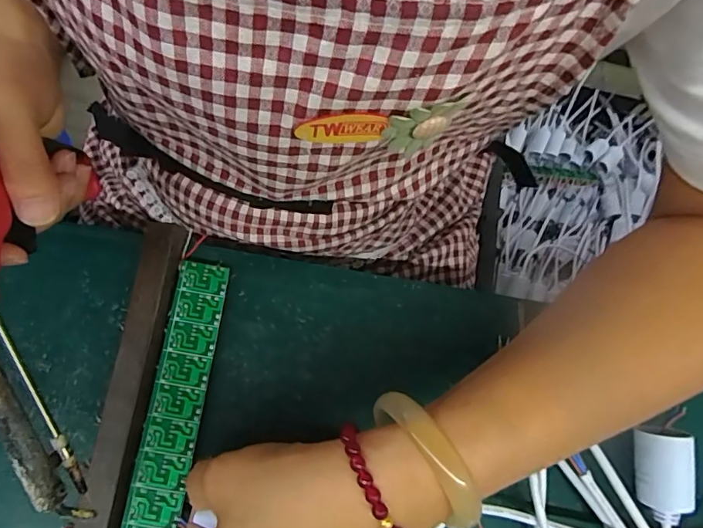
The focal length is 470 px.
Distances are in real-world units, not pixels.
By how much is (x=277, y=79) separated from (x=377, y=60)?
0.041m

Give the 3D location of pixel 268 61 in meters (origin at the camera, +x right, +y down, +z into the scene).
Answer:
(-0.034, -0.079, 0.187)

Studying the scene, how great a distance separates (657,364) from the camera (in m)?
0.215

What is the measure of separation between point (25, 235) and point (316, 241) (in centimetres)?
19.8

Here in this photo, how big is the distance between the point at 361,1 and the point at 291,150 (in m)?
0.077

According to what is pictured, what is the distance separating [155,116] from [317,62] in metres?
0.105

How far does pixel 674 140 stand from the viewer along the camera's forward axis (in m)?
0.239

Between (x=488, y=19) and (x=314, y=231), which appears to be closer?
(x=488, y=19)

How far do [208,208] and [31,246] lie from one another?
0.138m

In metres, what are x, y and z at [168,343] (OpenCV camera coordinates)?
(-0.111, 0.048, 0.268)

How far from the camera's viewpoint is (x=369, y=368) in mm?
301

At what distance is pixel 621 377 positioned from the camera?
0.696 ft

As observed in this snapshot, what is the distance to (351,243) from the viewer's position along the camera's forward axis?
0.370m

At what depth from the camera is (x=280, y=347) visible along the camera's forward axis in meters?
0.293

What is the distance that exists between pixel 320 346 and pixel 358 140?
0.441 ft

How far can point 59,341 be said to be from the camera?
0.859 feet

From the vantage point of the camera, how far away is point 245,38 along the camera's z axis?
17.8cm

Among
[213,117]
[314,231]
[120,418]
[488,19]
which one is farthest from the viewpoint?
[314,231]

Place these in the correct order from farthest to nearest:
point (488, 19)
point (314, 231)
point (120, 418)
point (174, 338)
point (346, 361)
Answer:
point (314, 231) → point (346, 361) → point (174, 338) → point (120, 418) → point (488, 19)

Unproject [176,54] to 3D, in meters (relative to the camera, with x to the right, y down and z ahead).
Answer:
(-0.071, -0.083, 0.184)

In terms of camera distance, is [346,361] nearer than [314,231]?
Yes

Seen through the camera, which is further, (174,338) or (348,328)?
(348,328)

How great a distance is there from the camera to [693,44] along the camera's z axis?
206mm
